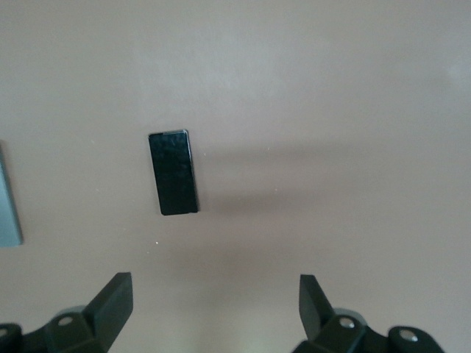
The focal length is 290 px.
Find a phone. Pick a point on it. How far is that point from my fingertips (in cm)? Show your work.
Where the fingertips would meet: pixel (218, 281), depth ~ 16.4 cm
Phone: pixel (171, 152), depth ~ 51.6 cm
Forward = object depth - fingertip depth = 51.6 - 16.4 = 35.2 cm
Right of the fingertips ~ -10.9 cm
Down from the fingertips ~ -10.5 cm
Distance = sqrt(forward**2 + right**2 + down**2) = sqrt(35.2**2 + (-10.9)**2 + (-10.5)**2) = 38.3 cm
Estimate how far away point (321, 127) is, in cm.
51.4
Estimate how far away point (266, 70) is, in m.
0.490
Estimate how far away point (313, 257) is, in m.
0.574
